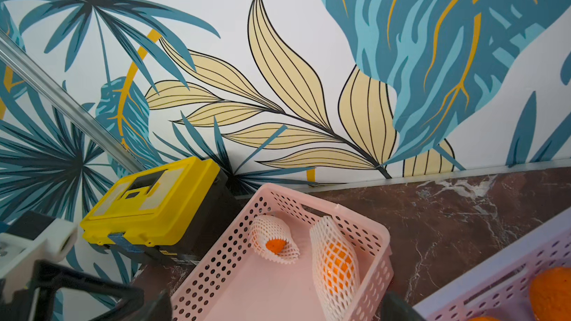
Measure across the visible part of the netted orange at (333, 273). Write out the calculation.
Real span ~ 5.9 cm
Edges: (313, 275), (358, 271)
Apparent span = sqrt((358 - 313)**2 + (275 - 271)**2) = 45 px
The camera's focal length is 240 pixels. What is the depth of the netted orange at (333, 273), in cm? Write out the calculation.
Distance = focal length * real span / apparent span = 240 * 5.9 / 45 = 31.5 cm
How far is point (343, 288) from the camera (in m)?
0.284
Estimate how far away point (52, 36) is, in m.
0.484
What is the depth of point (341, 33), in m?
0.317
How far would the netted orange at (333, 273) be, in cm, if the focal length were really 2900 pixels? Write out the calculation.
Distance = focal length * real span / apparent span = 2900 * 5.9 / 45 = 380.2 cm
